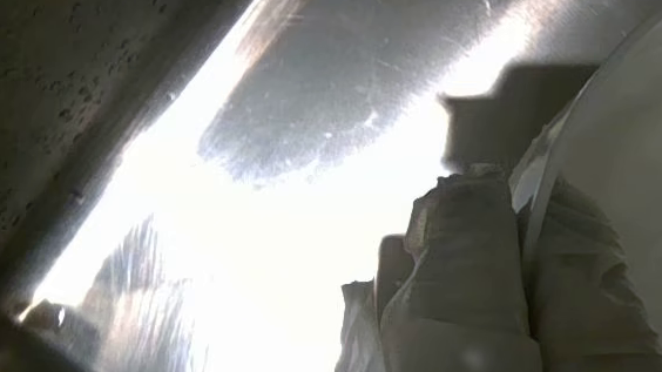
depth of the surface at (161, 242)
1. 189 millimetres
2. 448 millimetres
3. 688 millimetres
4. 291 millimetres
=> 4.
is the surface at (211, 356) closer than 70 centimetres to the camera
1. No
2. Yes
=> 2.
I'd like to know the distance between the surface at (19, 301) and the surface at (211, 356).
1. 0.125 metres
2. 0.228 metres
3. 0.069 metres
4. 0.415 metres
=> 3.
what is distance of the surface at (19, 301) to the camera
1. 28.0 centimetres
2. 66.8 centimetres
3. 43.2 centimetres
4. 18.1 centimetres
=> 1.
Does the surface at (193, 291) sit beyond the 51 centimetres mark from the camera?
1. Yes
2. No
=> 2.
